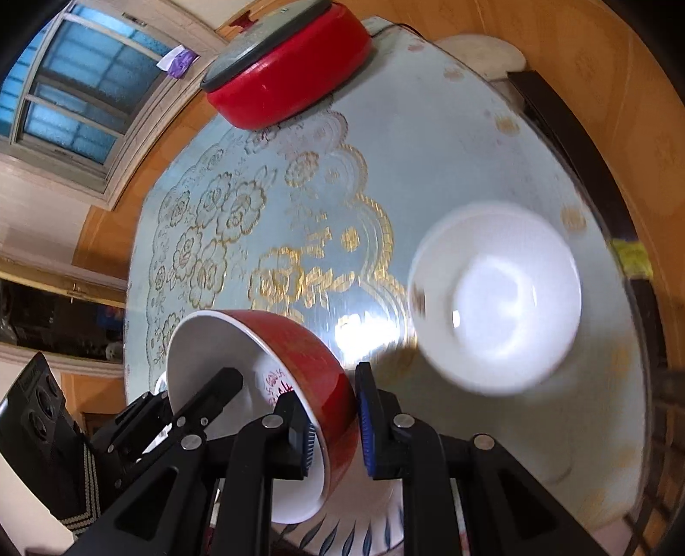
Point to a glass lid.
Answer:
(273, 30)

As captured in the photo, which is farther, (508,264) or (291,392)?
(508,264)

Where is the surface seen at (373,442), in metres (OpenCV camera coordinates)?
(0.010, 0.049, 0.068)

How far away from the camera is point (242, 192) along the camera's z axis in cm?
39.2

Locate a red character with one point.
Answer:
(279,386)

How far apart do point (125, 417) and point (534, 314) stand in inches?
11.92

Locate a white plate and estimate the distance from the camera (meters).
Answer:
[497,295], 0.179 meters

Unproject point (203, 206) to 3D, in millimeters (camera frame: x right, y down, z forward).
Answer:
(-269, -144, 453)

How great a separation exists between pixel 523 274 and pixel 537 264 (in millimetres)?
21

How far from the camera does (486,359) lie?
0.171m

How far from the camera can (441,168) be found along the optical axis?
240mm

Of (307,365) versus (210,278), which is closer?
(307,365)

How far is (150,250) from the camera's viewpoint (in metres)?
0.564

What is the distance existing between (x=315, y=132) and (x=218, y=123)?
16.75 inches

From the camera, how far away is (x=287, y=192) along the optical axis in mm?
336

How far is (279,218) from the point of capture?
0.329m

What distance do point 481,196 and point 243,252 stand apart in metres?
0.299

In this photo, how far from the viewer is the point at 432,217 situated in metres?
0.232

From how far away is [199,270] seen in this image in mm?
397

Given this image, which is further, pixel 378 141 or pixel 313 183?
pixel 313 183
